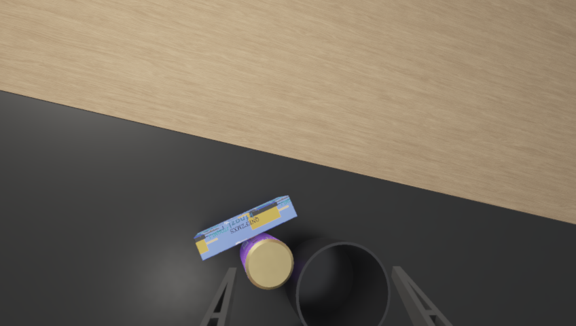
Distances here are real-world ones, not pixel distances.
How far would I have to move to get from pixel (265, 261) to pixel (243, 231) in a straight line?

0.06m

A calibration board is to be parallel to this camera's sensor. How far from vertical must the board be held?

75 degrees

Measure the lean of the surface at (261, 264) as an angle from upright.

90 degrees

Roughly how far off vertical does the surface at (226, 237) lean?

90 degrees

